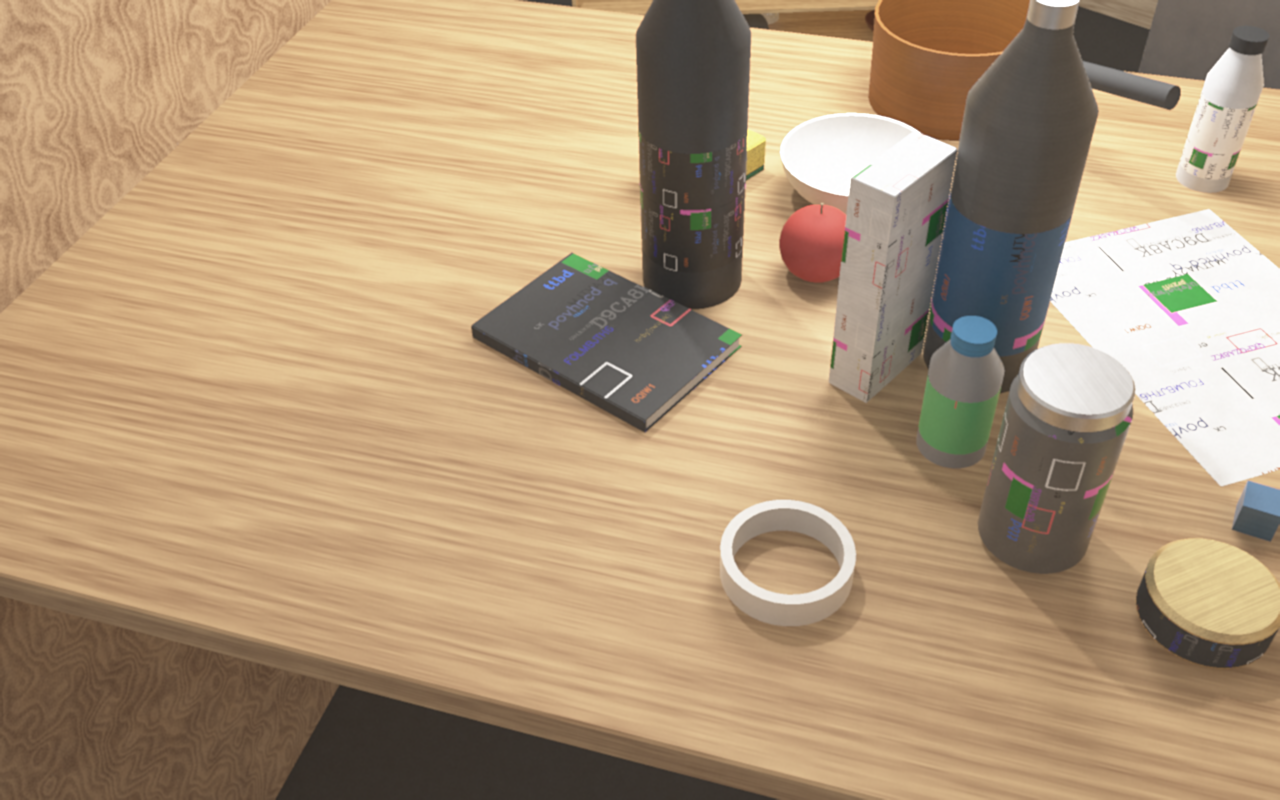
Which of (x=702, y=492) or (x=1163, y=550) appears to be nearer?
(x=1163, y=550)

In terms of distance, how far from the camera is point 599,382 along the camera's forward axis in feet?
3.216

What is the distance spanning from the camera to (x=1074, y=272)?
1.089 m

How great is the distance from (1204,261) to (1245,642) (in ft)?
1.463

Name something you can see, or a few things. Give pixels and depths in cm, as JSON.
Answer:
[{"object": "box", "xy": [889, 263], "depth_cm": 88.5}]

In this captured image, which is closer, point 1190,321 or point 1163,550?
point 1163,550

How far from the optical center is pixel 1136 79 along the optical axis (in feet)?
3.600

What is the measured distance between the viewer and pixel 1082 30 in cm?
337.9

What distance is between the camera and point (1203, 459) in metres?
0.921

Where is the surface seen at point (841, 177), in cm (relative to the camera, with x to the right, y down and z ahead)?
(19.5, -21.6, 120.0)

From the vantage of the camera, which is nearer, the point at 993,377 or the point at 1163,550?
the point at 1163,550

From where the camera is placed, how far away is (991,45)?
133.1 centimetres

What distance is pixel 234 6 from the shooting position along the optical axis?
132.9cm

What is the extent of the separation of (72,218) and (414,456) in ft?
1.514

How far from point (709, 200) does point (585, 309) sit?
143 millimetres

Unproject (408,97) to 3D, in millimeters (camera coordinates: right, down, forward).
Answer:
(-251, -328, 1340)

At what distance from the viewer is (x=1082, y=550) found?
83.7 centimetres

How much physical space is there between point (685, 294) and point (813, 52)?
478 millimetres
